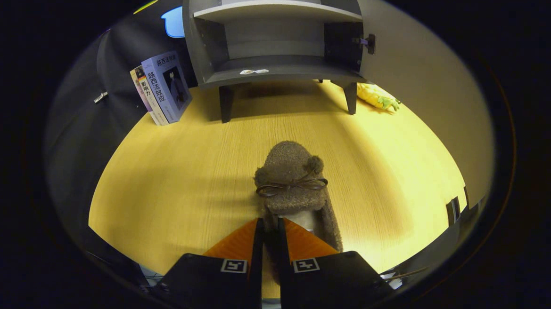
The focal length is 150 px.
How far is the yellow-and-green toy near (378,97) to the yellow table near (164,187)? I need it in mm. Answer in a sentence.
Taking depth into account, the yellow-and-green toy near (378,97) and the yellow table near (164,187) are 595 millimeters apart.
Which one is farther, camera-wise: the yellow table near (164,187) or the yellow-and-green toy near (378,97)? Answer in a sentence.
Between the yellow-and-green toy near (378,97) and the yellow table near (164,187), the one that lies farther from the camera is the yellow-and-green toy.
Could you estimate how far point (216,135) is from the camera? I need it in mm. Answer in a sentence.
Point (216,135) lies at roughly 330 millimeters from the camera.
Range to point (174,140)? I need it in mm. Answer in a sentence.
The estimated depth of point (174,140) from the camera is 329 millimeters.
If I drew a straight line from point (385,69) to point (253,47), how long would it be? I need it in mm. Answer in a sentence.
Point (385,69) and point (253,47) sit about 437 millimeters from each other.
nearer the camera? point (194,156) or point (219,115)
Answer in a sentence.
In this photo, of point (194,156) and point (219,115), the one closer to the camera is point (194,156).
